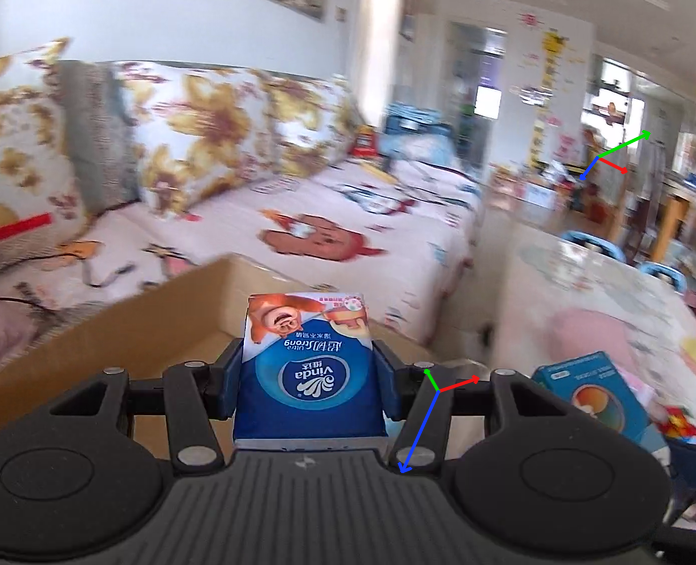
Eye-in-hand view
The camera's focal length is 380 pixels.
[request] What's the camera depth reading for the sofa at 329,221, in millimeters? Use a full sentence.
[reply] The z-distance from the camera to the sofa at 329,221 is 922mm.
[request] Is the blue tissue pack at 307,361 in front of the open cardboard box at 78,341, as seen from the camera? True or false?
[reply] true
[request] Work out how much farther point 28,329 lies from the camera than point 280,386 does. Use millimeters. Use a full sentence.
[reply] Measured from the camera, point 28,329 sits behind point 280,386 by 199mm.
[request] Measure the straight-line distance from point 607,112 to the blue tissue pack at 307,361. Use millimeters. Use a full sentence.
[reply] The actual distance between point 607,112 and the blue tissue pack at 307,361 is close to 4943mm.
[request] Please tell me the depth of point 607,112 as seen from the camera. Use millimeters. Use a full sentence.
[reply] The camera sees point 607,112 at a depth of 3318mm.
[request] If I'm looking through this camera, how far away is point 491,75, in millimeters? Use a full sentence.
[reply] The camera sees point 491,75 at a depth of 3916mm.
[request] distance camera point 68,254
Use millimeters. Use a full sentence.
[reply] In this image, the depth of point 68,254 is roughly 482mm.
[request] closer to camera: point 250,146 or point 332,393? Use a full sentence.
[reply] Looking at point 250,146 and point 332,393, what sits nearer the lens is point 332,393.
